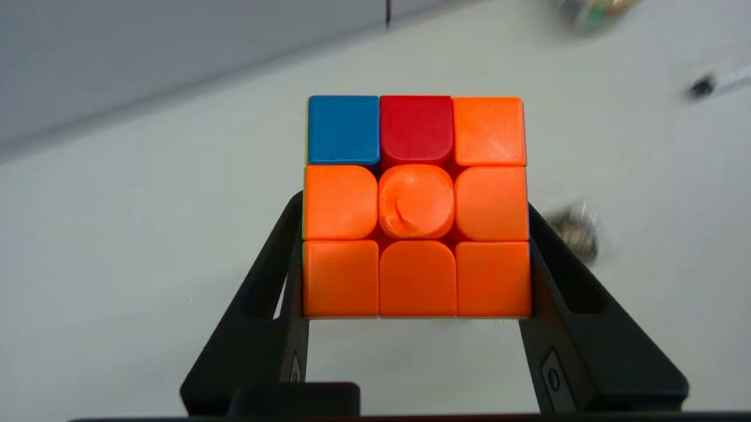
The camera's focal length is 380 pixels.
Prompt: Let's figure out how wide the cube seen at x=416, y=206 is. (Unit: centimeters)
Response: 2.0 centimeters.

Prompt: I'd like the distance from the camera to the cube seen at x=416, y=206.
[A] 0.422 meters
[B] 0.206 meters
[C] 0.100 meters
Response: C

